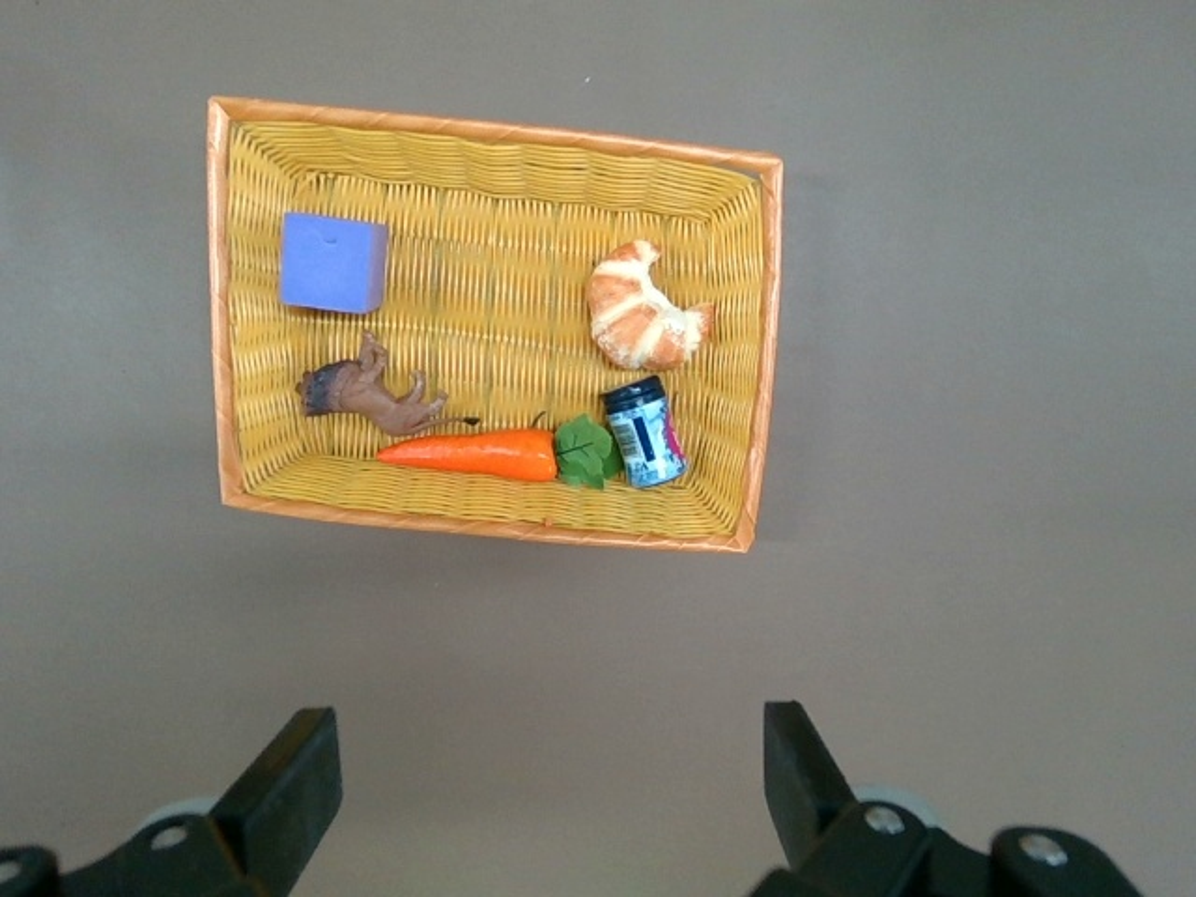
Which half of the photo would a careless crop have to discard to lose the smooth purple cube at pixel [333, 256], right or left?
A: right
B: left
B

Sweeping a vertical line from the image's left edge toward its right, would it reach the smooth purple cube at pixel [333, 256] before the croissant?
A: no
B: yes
B

